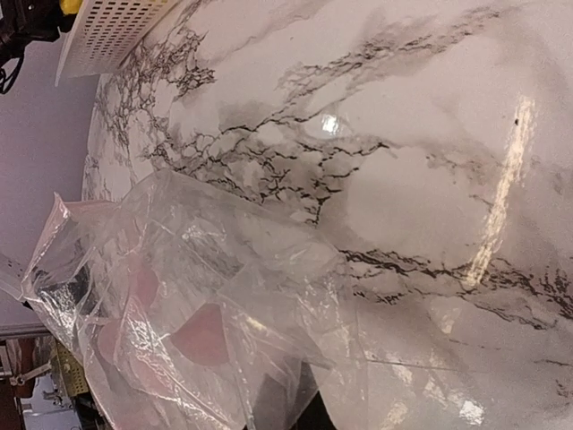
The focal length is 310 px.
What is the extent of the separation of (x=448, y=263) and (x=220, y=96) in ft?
0.599

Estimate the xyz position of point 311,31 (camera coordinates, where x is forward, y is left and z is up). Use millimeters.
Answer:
(151, -18, 100)

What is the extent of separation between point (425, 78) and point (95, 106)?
680 millimetres

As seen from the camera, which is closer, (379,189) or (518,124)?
(518,124)

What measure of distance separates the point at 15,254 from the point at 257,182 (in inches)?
32.14

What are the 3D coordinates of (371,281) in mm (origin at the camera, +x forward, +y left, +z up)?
(127, -40, -30)

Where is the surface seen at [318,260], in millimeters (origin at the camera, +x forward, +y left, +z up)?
(147, -19, -23)

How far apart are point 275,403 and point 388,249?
8.0cm

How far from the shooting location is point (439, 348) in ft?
0.340

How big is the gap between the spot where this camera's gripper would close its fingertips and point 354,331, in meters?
0.051

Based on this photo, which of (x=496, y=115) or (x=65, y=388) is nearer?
(x=496, y=115)

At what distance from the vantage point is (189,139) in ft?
0.788

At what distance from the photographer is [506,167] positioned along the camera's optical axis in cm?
8.8

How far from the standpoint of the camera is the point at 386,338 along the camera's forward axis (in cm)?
12.1

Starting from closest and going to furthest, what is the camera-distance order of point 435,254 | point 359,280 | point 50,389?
1. point 435,254
2. point 359,280
3. point 50,389

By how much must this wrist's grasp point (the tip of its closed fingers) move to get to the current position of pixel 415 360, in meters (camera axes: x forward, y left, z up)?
(0.017, -0.056, -0.010)

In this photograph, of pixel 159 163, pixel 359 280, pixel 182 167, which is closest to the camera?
pixel 359 280

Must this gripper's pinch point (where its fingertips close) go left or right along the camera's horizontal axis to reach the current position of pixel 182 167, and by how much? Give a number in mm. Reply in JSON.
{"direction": "left", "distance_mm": 82}

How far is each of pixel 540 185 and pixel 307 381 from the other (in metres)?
0.098

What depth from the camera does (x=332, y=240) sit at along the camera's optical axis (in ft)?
0.466

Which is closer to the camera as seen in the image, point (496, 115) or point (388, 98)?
point (496, 115)

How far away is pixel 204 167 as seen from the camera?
22.2 cm

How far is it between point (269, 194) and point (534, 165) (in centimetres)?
13.1

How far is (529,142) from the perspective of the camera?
8.1cm

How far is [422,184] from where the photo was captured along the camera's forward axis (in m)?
0.112

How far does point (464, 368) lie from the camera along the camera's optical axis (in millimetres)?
95

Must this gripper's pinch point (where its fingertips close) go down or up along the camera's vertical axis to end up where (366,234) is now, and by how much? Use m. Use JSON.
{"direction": "up", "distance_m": 0.042}
